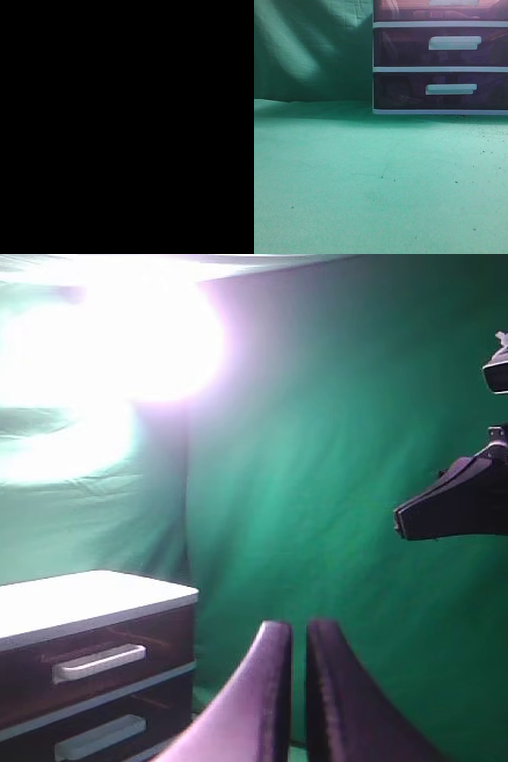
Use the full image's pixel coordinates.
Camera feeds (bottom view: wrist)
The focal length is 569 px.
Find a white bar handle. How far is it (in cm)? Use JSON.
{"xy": [97, 660], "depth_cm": 64.2}
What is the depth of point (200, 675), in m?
1.058
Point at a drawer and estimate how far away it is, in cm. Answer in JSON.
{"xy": [60, 665], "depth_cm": 61.9}
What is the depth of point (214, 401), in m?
0.973
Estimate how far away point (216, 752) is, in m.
0.072
